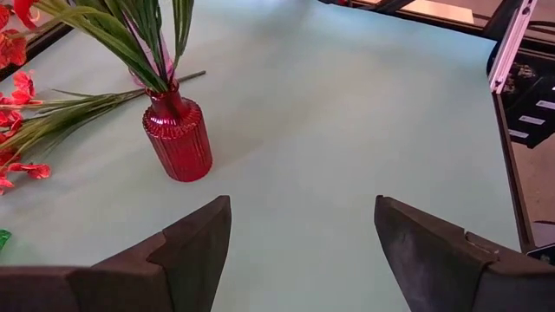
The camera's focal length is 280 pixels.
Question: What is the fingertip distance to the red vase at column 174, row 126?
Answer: approx. 0.206 m

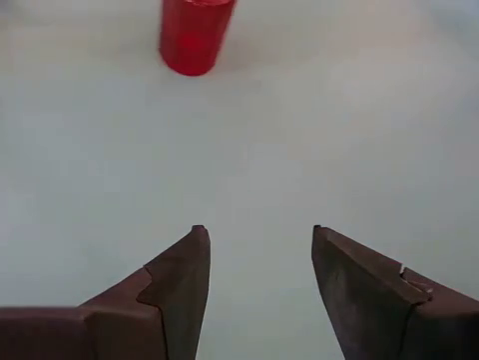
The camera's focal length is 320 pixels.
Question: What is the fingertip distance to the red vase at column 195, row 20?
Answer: approx. 0.201 m

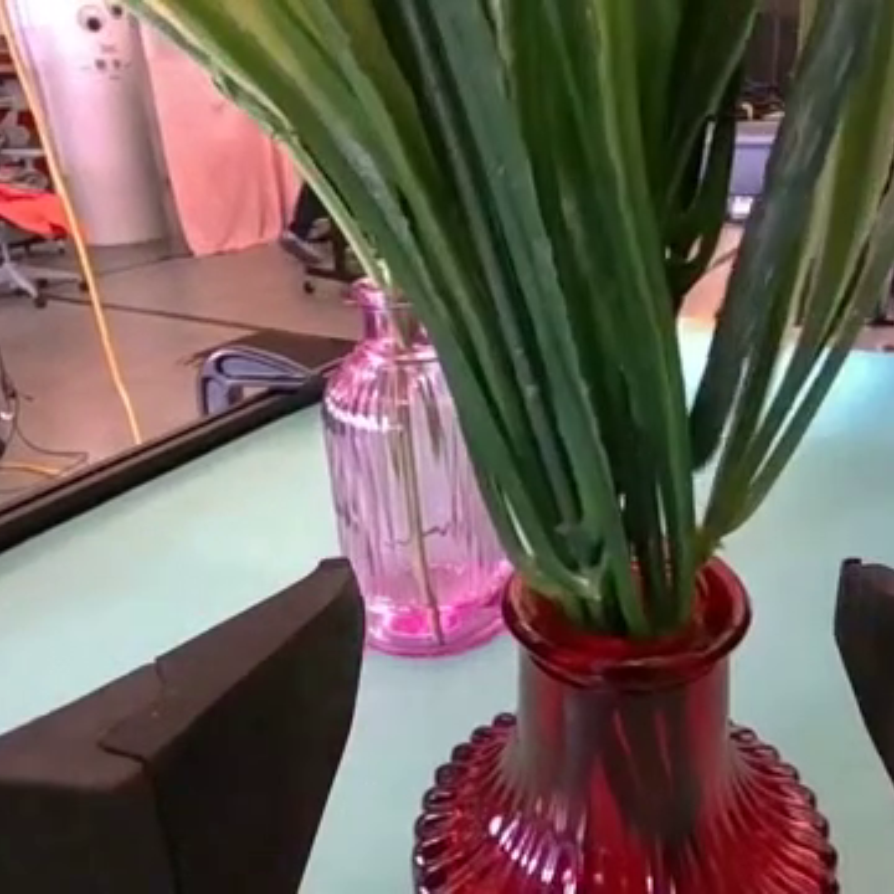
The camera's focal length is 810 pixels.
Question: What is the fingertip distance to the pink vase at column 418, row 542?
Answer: approx. 0.165 m

